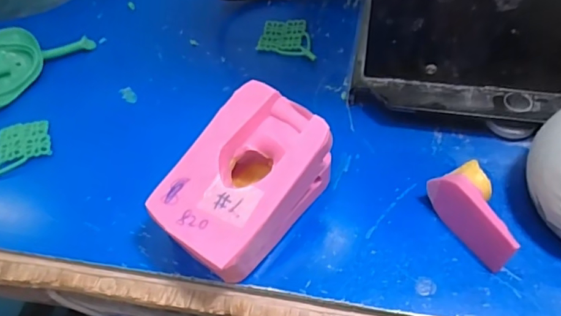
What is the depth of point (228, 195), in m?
0.174
